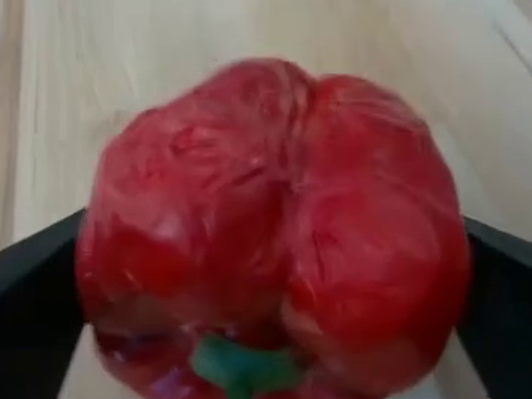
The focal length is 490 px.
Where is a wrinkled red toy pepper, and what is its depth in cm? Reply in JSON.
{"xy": [271, 237], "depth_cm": 6.8}
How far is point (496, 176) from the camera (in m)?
0.132
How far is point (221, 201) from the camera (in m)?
0.068
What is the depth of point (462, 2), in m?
0.173
